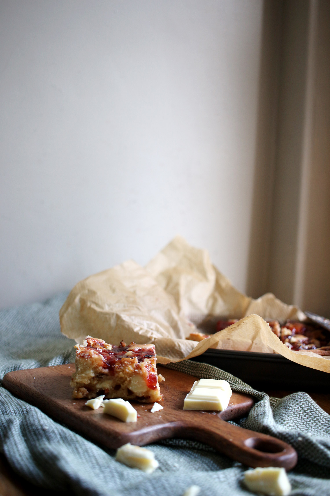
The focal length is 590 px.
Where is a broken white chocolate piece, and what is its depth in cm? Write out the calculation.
Location: (208, 395)
Opposite edges: (184, 400), (231, 390)
Size in pixels = sqrt((231 - 184)^2 + (400 - 390)^2) = 48 px
Actual size ≈ 3.8 cm
Depth = focal length * actual size / size in pixels = 590 * 3.8 / 48 = 46.7 cm
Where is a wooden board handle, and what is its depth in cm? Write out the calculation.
Location: (243, 444)
Opposite edges: (181, 428), (297, 460)
Size in pixels = sqrt((297 - 181)^2 + (460 - 428)^2) = 120 px
Actual size ≈ 8.4 cm
Depth = focal length * actual size / size in pixels = 590 * 8.4 / 120 = 41.3 cm
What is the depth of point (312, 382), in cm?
53.7
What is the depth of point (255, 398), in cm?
50.6
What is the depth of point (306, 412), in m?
0.477
